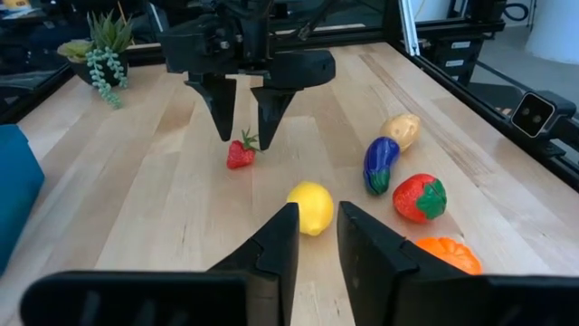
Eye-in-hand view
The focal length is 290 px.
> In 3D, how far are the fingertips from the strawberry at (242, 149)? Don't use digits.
Two hundred forty-six millimetres.
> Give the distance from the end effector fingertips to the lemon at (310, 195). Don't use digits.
One hundred forty-five millimetres.
